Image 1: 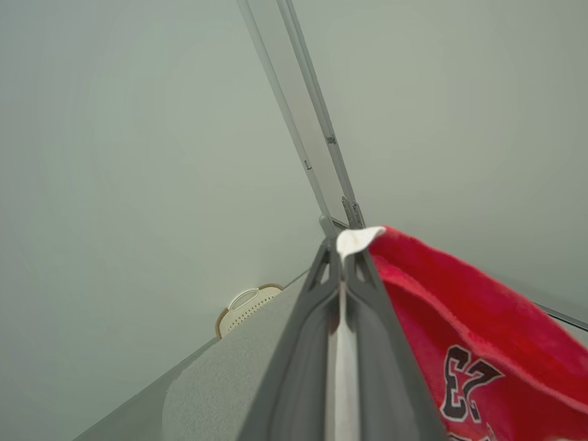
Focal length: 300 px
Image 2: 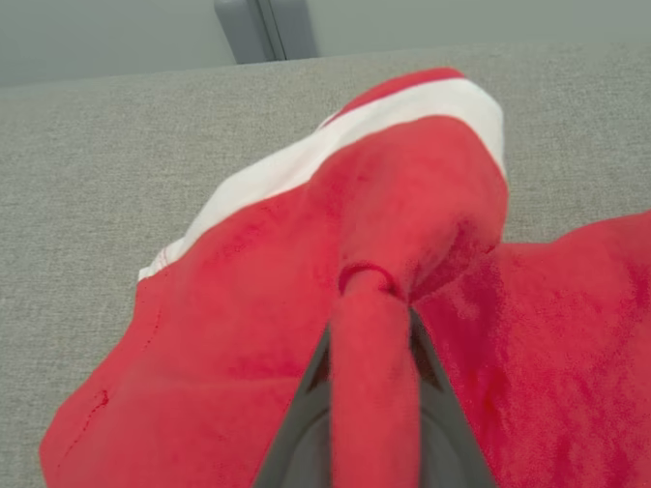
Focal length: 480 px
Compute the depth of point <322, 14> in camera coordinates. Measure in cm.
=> 54.8
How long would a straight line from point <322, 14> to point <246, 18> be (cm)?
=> 8.7
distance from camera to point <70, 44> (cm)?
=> 60.5
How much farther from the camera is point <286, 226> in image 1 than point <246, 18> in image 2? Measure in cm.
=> 45.8
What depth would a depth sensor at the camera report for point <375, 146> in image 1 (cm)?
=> 83.4
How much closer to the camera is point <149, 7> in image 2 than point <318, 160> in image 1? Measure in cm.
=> 45.7
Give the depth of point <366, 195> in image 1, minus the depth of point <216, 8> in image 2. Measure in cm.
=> 44.4
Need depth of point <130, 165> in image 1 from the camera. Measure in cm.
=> 77.0
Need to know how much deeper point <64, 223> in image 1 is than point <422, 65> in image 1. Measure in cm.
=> 15.6
